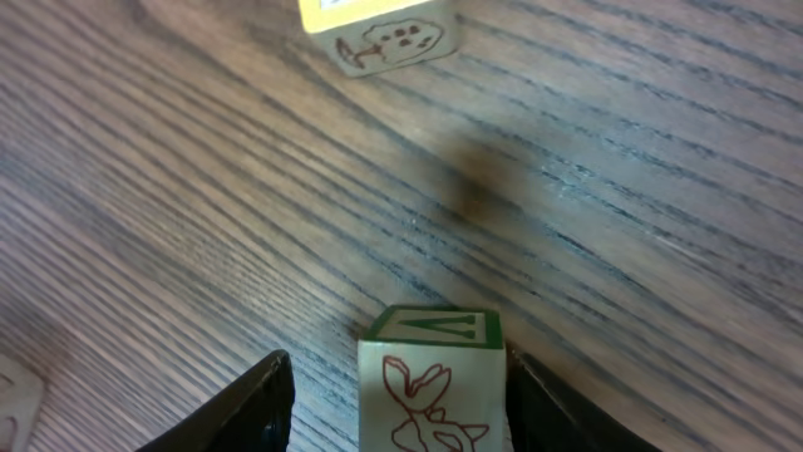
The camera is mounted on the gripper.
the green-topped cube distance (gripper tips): 1.7 cm
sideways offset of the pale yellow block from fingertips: left: 0.5 cm
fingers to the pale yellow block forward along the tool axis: 2.4 cm
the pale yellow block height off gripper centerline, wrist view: up: 7.3 cm
